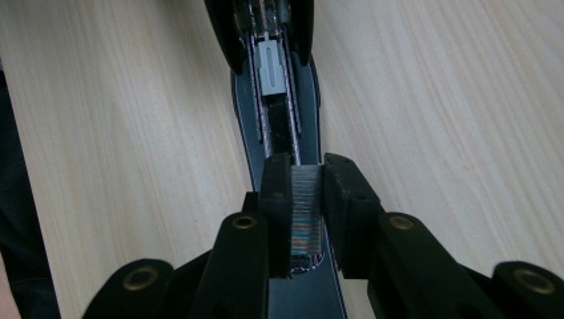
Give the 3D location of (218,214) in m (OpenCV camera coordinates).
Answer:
(-0.039, 0.035, 0.182)

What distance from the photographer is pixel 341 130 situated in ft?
0.602

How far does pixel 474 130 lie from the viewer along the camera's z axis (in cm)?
17.9

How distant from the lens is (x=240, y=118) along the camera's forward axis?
174mm

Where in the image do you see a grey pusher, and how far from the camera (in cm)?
(269,67), 14.6 cm

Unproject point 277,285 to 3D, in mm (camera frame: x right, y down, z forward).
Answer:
(-2, 70, 161)

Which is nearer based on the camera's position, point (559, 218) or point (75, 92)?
point (559, 218)

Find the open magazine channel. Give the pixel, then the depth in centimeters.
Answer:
(276,126), 14.6 centimeters

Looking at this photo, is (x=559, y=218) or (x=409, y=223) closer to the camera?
(x=409, y=223)

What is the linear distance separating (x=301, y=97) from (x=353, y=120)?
38 millimetres

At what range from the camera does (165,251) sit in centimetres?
18.1

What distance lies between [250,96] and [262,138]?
0.039 m

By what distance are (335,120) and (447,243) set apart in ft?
0.330

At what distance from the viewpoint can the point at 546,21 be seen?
0.603 feet

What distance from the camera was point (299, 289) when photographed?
6.27 inches

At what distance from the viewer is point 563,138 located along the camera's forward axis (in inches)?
6.92

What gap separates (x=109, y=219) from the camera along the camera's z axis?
18.5 centimetres

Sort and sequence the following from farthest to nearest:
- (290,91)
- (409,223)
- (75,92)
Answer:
1. (75,92)
2. (290,91)
3. (409,223)

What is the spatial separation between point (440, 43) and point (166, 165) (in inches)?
7.65
